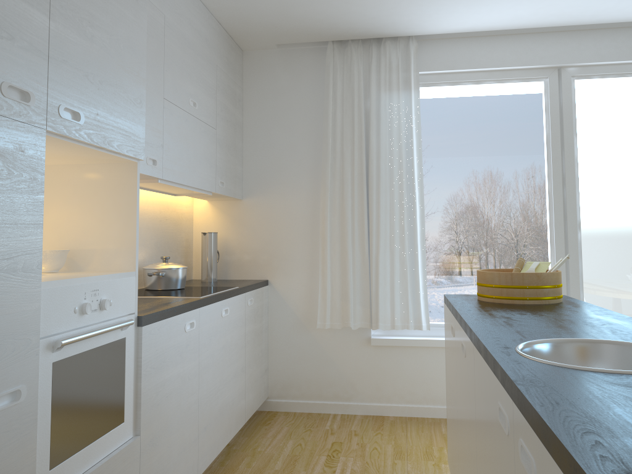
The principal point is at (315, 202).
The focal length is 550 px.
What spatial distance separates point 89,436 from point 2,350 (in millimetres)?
563

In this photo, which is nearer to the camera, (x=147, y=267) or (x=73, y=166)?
(x=73, y=166)

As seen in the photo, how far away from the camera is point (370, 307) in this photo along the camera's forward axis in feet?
12.6

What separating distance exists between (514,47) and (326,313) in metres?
2.33

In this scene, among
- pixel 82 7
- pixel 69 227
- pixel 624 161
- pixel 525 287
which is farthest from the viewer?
pixel 624 161

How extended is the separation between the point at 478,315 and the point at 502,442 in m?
0.85

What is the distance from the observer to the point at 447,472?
9.54ft

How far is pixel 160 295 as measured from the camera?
2841 mm

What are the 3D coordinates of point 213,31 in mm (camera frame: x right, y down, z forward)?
(-668, -1110, 3552)

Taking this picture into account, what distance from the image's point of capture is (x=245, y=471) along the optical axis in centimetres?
293

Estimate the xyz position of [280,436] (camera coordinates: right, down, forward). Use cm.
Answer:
(-22, 148, 346)

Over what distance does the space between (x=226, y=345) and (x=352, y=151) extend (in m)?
1.66

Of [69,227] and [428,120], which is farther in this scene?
[428,120]

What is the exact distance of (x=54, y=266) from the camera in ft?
6.59

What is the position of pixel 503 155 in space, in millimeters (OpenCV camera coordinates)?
(1356, -338, 3955)

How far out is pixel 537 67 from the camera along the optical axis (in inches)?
154

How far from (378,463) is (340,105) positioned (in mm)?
2383

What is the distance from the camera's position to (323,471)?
2926 millimetres

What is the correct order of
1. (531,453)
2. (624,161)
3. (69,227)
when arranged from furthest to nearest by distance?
(624,161) > (69,227) > (531,453)

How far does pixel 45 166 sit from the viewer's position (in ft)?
7.15

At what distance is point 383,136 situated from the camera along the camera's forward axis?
393 centimetres

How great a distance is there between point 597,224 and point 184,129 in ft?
9.39

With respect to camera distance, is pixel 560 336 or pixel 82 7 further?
pixel 82 7
